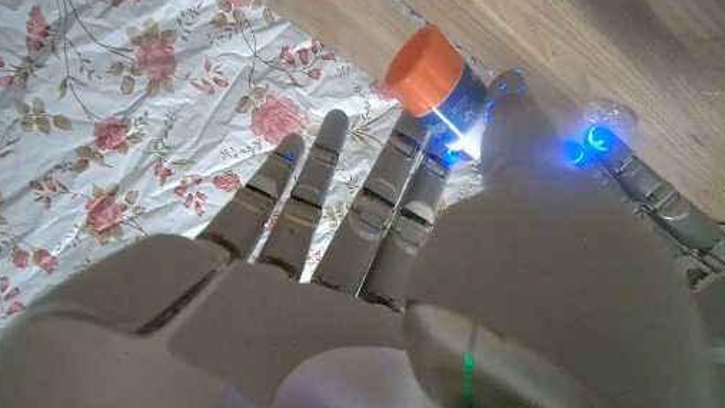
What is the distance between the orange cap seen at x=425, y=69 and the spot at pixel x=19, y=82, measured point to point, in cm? roughly 60.2 cm
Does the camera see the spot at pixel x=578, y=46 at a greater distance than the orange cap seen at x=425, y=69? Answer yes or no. yes
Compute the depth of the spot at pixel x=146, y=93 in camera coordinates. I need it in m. 0.479 m.
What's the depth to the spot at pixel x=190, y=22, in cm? Roughly 47.8 cm from the viewpoint.
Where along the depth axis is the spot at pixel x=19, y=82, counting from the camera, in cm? I'd say 43.3 cm.
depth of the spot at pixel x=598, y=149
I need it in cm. It's about 20.2 cm away.
